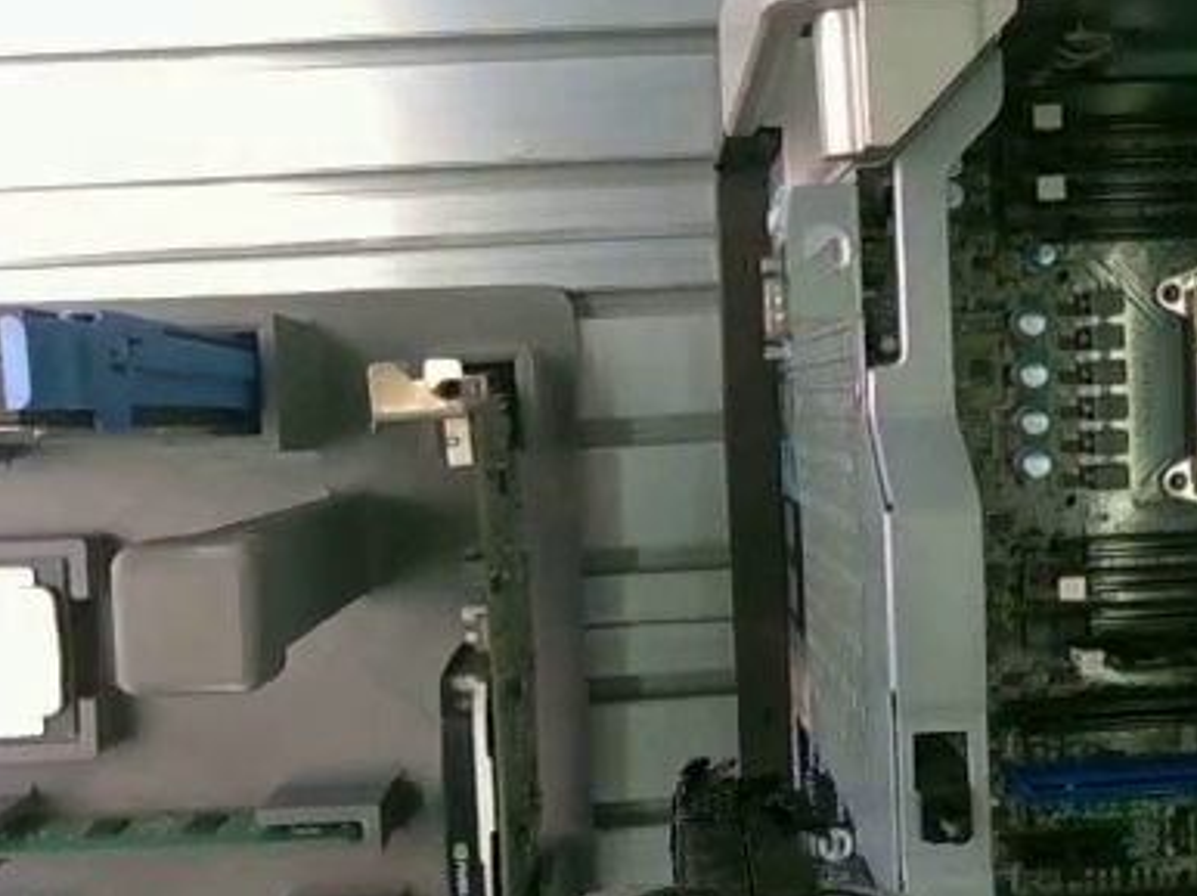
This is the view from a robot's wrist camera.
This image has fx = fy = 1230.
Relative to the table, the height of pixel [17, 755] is 2 cm.
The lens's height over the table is 38 cm.
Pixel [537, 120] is 0 cm above the table.
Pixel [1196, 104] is 2 cm above the table.
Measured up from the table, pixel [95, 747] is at 2 cm.
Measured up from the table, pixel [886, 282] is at 15 cm.
